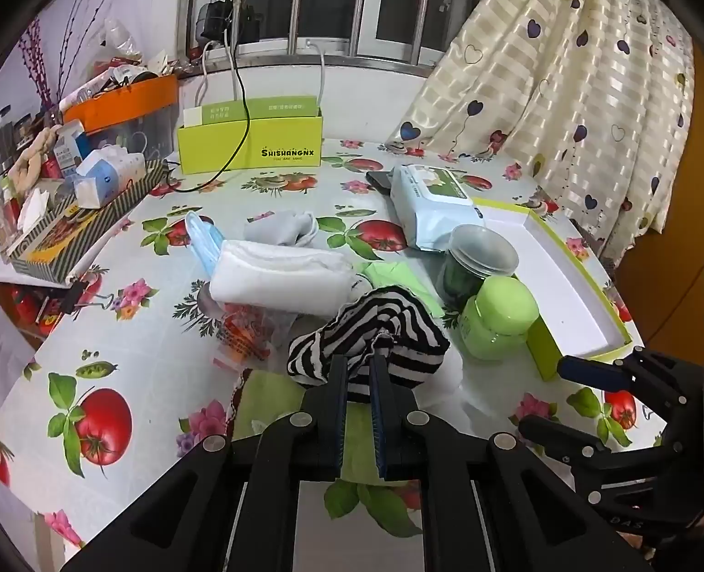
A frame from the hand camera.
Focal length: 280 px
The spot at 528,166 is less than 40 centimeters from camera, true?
no
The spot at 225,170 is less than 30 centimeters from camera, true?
no
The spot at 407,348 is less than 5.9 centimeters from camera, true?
no
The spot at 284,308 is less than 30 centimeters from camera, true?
yes
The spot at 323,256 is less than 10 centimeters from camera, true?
no
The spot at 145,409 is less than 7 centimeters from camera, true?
no
